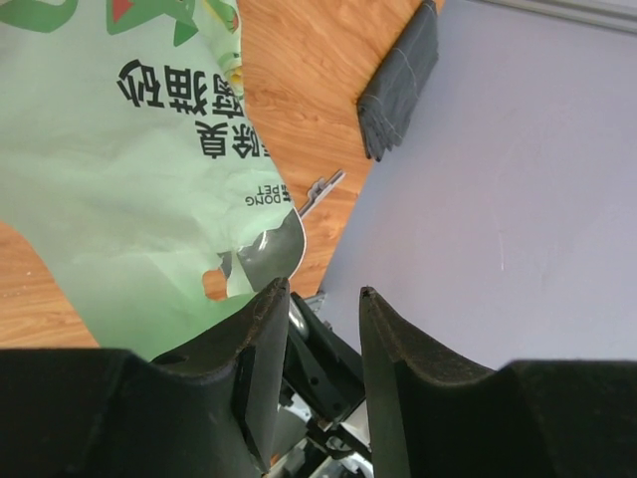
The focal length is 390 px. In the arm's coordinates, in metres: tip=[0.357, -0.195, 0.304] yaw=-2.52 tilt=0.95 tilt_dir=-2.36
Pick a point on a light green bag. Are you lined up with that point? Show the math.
Light green bag: at (133, 156)
Spot straight below the gripper: (138, 181)
Offset right in the picture ≈ 0.005 m
Offset up in the picture ≈ 0.010 m
Picture right, in the arm's axes = (cos(yaw), sin(yaw)) = (cos(-2.52), sin(-2.52)) = (-0.813, -0.582)
Picture up, in the arm's axes = (-sin(yaw), cos(yaw)) = (0.582, -0.813)
Move = offset right · picture right + offset up · picture up = 0.005 · (-0.813, -0.582) + 0.010 · (0.582, -0.813) = (0.002, -0.011) m
New position = tip + move = (0.357, -0.195) + (0.002, -0.011) = (0.359, -0.206) m
Distance to move = √(0.002² + (-0.011)²) = 0.011 m
Lined up (within 0.02 m)? 0.011 < 0.02, so yes
